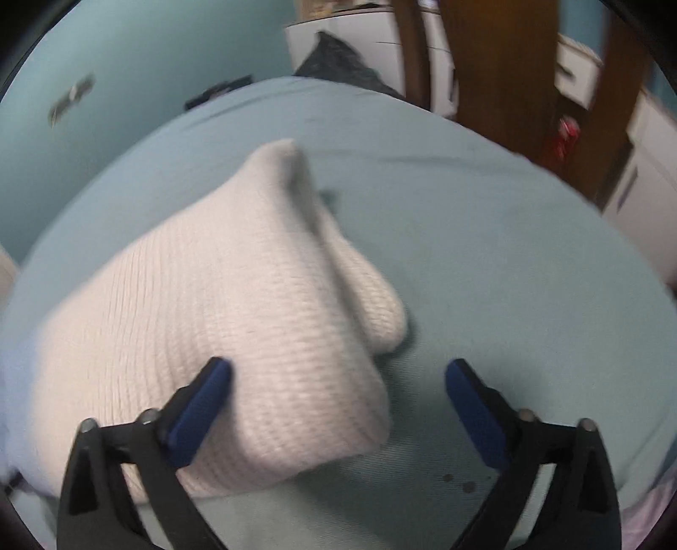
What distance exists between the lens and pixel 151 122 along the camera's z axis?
0.928 metres

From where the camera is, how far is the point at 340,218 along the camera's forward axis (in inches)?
9.50

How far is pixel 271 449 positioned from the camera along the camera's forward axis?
8.9 cm

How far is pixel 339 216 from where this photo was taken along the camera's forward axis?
243mm

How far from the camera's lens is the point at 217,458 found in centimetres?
9.3

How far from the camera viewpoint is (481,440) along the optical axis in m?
0.067

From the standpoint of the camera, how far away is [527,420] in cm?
5.7

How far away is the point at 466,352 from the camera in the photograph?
167 millimetres
